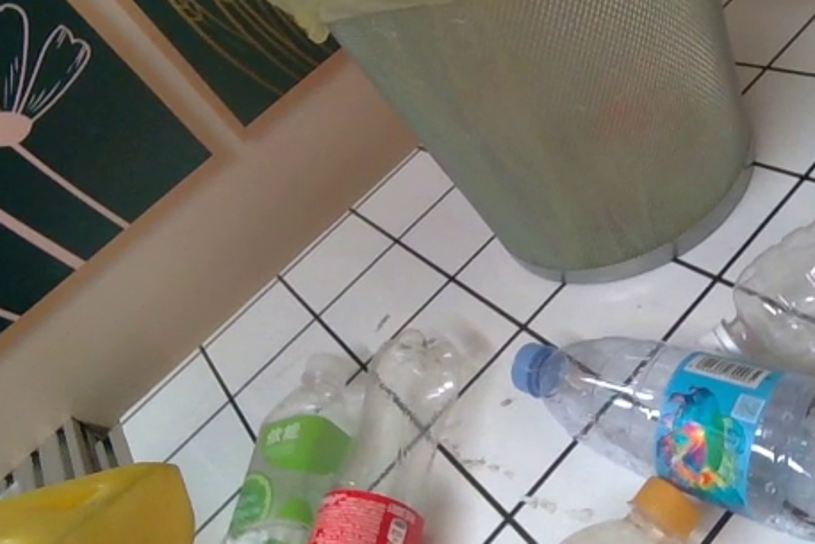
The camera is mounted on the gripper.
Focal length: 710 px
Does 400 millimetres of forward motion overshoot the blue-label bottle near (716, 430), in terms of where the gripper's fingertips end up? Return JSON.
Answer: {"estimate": true}
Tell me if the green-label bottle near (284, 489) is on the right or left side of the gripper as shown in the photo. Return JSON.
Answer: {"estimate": "left"}
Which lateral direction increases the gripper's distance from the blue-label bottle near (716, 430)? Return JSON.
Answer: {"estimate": "left"}
